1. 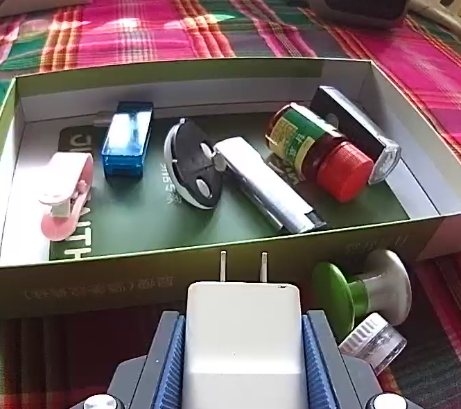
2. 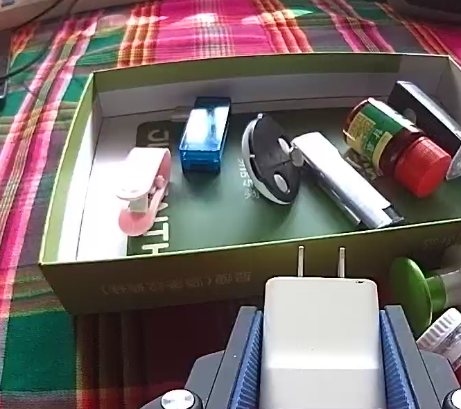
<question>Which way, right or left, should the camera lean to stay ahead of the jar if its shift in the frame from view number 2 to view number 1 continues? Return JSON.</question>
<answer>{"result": "left"}</answer>
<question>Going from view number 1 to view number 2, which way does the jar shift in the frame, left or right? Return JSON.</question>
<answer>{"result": "right"}</answer>
